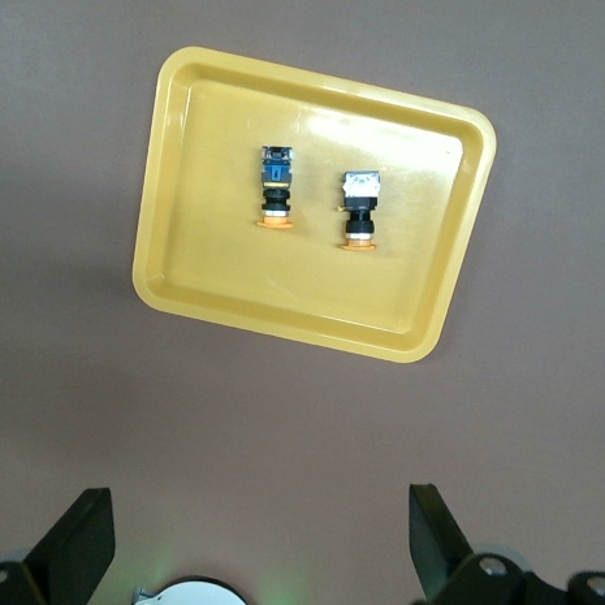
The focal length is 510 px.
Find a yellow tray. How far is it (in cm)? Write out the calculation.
Position in the image: (208, 266)
Opposite edges: (146, 171), (466, 242)
Size in the image = sqrt((466 - 146)^2 + (242 - 171)^2) = 328 px
Real size ≈ 32.8 cm
Depth = focal length * real size / size in the image = 510 * 32.8 / 328 = 51.0 cm
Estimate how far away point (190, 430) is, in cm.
60.4
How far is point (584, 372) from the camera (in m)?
0.556
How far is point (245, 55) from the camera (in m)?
0.494
